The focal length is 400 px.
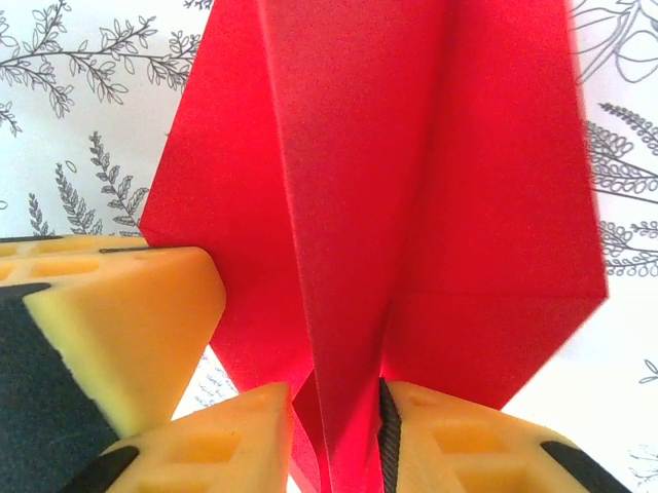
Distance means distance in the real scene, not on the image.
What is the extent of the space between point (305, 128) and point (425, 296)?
0.049 meters

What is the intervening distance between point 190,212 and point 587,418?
111 mm

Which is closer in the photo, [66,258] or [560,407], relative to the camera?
[66,258]

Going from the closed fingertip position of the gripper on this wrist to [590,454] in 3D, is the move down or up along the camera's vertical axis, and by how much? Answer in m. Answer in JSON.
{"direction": "down", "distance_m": 0.019}

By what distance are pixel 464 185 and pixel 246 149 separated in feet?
0.161

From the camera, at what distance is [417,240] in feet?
0.307

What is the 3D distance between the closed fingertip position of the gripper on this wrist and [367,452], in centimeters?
2.0

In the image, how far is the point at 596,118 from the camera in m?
0.088

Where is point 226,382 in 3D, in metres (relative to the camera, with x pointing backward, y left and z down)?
(-0.133, 0.035, 0.045)

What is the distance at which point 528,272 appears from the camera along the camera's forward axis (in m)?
0.089

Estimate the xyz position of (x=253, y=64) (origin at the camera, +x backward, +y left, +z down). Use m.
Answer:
(-0.085, 0.017, -0.039)

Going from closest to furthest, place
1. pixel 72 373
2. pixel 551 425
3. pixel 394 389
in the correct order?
pixel 72 373 < pixel 394 389 < pixel 551 425

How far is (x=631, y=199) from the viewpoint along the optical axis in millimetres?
89

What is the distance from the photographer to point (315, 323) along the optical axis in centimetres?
7.6

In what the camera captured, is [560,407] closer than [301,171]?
No

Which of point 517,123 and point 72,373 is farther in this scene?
point 517,123

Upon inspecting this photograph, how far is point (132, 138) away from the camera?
124 millimetres

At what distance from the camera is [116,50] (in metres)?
0.119

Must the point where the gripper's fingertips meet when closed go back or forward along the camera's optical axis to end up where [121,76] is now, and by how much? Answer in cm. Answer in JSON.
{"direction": "forward", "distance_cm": 2.7}

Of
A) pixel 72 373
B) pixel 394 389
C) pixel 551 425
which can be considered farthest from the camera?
pixel 551 425

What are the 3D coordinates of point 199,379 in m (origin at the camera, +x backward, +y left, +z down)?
(-0.136, 0.045, 0.045)

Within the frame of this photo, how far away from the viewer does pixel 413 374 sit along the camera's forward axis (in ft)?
0.325

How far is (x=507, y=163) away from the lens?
86mm

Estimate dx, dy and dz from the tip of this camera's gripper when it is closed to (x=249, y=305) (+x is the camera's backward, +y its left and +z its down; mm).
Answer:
(-5, 21, -21)

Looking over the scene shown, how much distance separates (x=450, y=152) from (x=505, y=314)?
0.128 ft

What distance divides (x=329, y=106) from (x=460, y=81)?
0.114 feet
